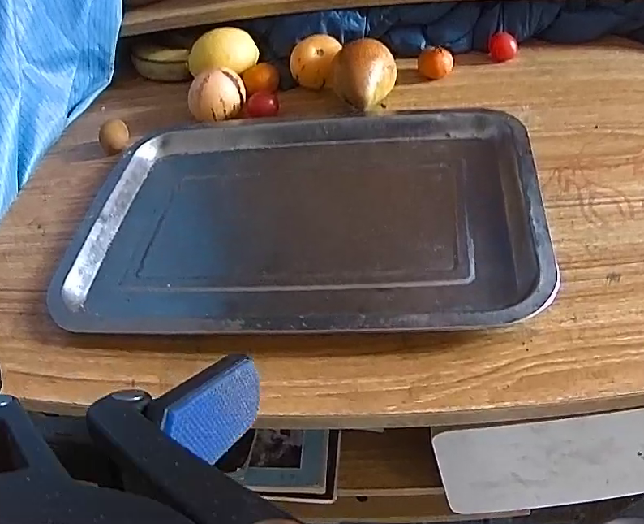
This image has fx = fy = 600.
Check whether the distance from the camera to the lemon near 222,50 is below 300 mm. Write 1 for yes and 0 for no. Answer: 0
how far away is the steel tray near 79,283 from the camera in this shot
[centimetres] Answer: ~37.5 cm.
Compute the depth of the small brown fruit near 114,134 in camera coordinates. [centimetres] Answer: ~48.3 cm.
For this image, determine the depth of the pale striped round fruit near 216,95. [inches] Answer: ~18.7 in.
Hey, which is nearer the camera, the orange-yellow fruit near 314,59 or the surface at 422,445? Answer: The surface at 422,445.
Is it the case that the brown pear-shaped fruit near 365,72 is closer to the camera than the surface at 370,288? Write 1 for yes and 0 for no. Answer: 0
